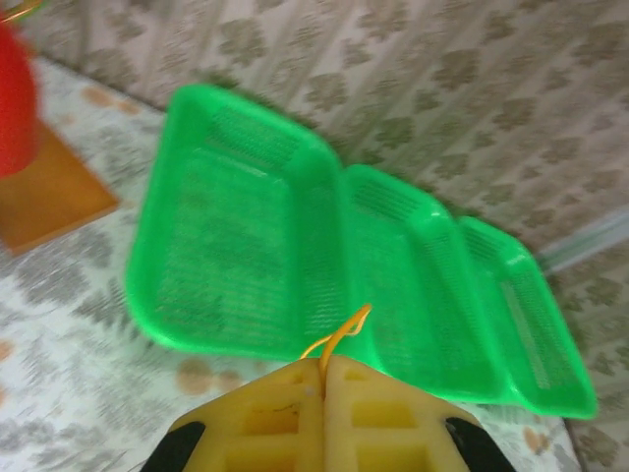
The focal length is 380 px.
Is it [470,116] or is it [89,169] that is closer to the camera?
[89,169]

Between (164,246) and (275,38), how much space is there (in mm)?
316

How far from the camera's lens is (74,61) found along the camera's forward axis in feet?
1.772

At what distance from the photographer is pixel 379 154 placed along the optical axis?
0.687 m

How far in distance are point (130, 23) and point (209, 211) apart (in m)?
0.268

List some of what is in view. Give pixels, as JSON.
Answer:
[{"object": "yellow cable", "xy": [339, 336]}]

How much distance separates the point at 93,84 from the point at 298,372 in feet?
2.008

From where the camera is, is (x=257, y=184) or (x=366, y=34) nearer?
(x=366, y=34)

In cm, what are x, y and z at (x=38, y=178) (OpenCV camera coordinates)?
(-30.3, -6.3, 41.2)

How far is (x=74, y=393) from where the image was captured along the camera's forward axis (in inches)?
13.59

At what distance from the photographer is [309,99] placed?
23.52 inches

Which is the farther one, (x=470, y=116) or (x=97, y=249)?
(x=470, y=116)

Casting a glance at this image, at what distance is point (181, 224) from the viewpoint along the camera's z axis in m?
0.498

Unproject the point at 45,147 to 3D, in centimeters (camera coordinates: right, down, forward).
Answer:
(-31.3, -10.3, 43.5)

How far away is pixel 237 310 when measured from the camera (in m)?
0.479

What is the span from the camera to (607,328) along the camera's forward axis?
0.797m

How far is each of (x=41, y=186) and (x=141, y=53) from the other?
0.243 m

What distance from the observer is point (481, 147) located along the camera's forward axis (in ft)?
2.221
